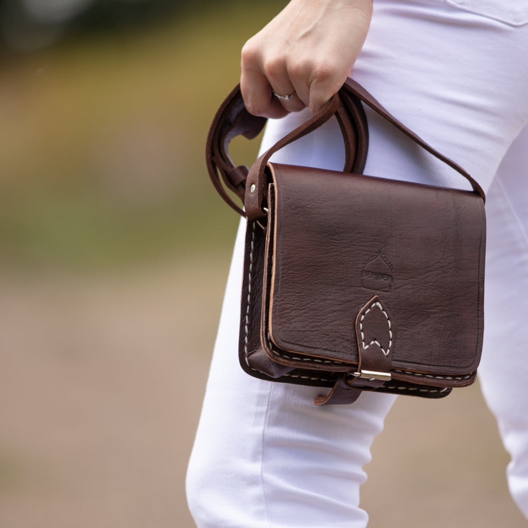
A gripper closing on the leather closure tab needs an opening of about 3 cm.
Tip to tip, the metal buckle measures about 3 cm.
